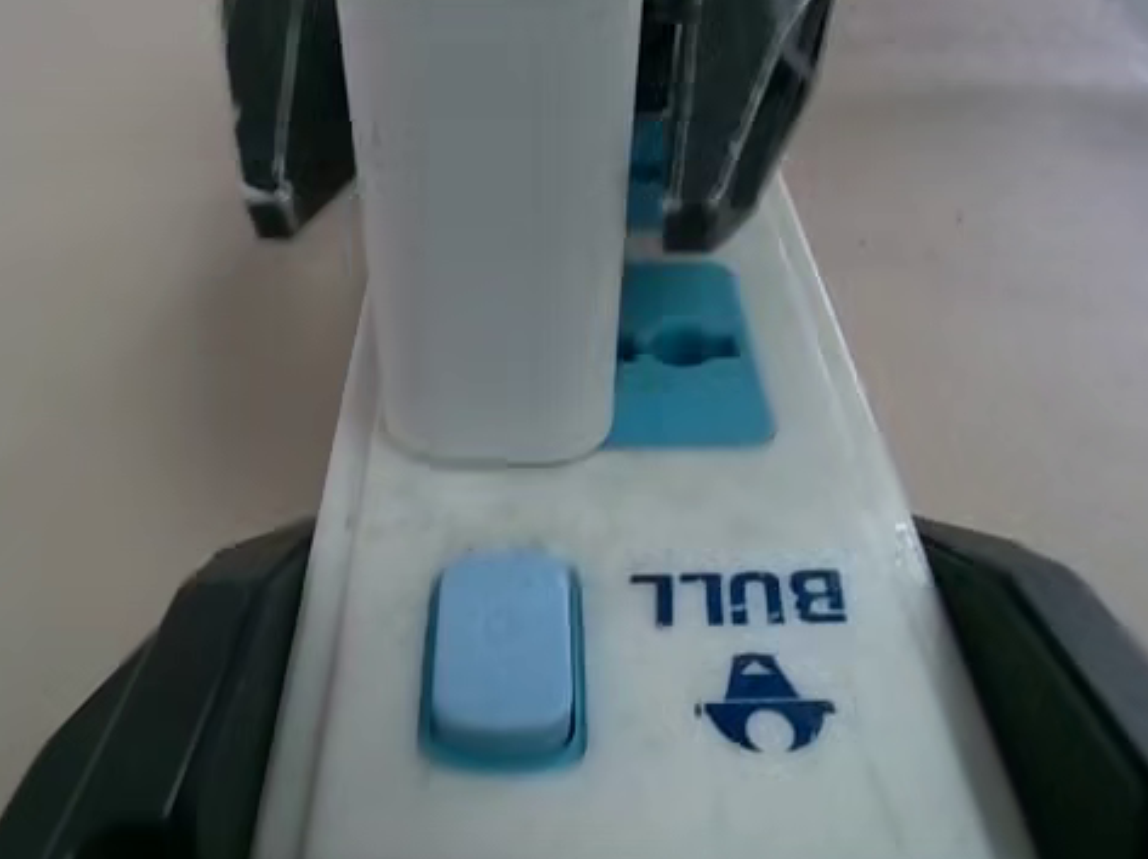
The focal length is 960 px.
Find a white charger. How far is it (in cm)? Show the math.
Position in the image: (486, 168)
Edges: (357, 175), (627, 175)
Size in the image = 627 − 357 = 270 px
True size ≈ 2.2 cm
Depth = focal length × true size ÷ size in the image = 960 × 2.2 ÷ 270 = 7.8 cm
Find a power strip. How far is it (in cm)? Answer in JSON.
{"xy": [692, 690], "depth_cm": 7.6}
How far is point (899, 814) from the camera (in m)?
0.07
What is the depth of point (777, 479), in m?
0.09
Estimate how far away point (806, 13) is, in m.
0.08
